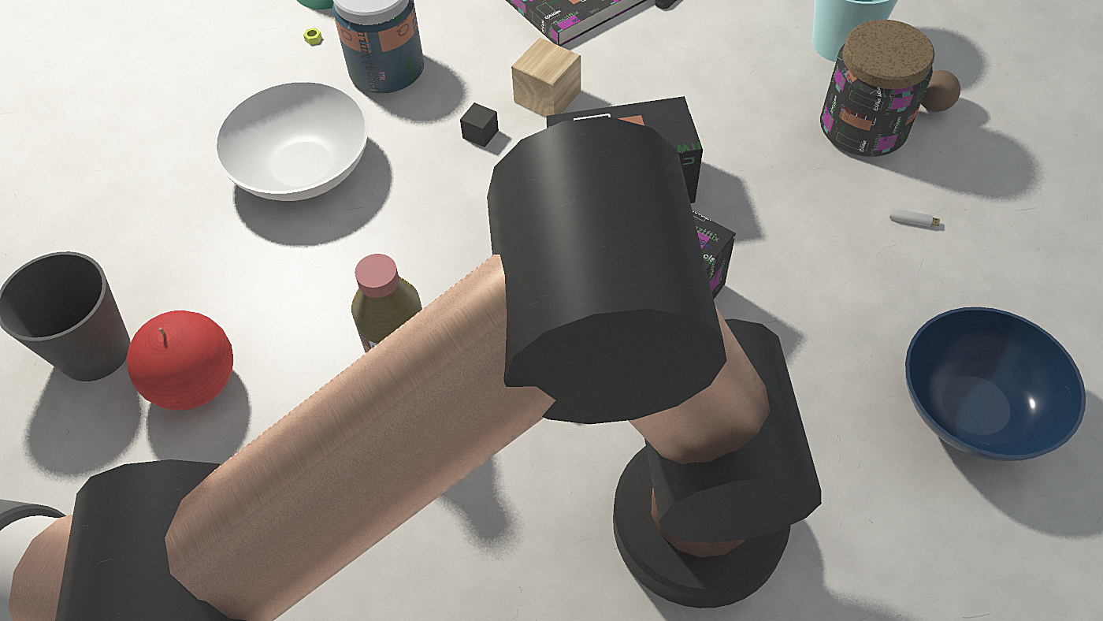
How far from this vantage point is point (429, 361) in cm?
43.8

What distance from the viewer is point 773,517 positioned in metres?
0.606

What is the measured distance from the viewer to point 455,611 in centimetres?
72.1

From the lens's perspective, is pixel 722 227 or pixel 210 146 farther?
pixel 210 146

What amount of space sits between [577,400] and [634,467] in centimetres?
30.2

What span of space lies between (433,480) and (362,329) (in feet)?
1.010

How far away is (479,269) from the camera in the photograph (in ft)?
1.489

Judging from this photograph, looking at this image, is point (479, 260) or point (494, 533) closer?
point (494, 533)

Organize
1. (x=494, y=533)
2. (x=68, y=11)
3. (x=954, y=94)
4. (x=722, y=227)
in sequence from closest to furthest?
(x=494, y=533)
(x=722, y=227)
(x=954, y=94)
(x=68, y=11)

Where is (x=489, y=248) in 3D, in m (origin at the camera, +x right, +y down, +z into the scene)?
(-0.056, -0.056, 0.902)

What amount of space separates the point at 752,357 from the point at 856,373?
10.19 inches

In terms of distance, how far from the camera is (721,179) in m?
0.941

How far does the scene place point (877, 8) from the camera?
37.44 inches

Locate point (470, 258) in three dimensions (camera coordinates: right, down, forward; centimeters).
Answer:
(-7.3, -4.7, 89.6)

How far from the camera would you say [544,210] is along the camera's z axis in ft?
1.419

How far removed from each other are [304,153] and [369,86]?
9.9 centimetres

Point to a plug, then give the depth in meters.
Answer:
[913, 217], 0.900 meters

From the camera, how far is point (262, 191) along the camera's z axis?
2.912 feet

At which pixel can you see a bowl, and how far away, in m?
(994, 384), 0.808 m
